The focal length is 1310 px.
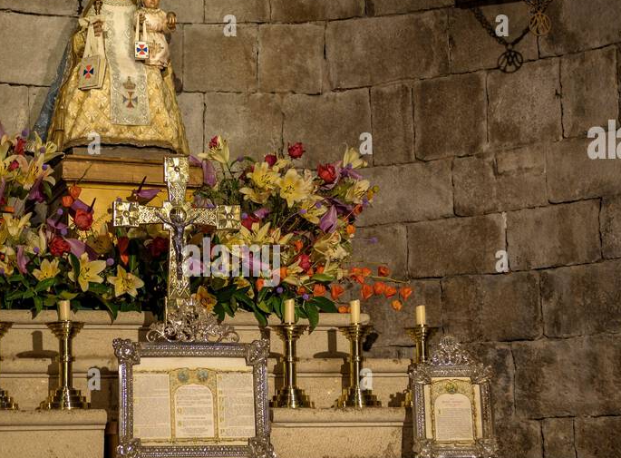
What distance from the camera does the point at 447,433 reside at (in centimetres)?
485

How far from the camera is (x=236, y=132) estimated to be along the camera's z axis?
24.2 feet

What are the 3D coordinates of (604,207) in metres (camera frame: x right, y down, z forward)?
(1.45, -0.10, 6.57)

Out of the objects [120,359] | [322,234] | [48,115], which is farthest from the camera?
[48,115]

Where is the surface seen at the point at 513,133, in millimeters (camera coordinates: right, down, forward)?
(1060, -495, 6953)

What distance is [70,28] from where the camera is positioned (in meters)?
7.27

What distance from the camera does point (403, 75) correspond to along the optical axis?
24.1 ft

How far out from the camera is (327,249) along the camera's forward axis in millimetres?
5691

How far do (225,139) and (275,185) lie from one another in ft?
5.92

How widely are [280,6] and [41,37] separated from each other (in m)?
1.37

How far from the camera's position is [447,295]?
274 inches

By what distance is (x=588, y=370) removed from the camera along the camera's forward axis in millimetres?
6448

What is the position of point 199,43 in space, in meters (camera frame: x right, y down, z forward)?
(-0.63, -1.05, 7.46)

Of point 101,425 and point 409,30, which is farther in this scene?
point 409,30

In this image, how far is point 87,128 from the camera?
20.2ft

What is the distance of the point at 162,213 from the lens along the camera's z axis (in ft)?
16.6

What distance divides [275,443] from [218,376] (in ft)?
1.42

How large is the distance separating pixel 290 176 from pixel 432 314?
1.74 m

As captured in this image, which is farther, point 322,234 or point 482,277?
point 482,277

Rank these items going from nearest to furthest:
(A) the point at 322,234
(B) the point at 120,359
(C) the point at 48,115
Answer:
(B) the point at 120,359 → (A) the point at 322,234 → (C) the point at 48,115

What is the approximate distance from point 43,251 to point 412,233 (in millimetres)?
2487

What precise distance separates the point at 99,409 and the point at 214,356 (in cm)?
50
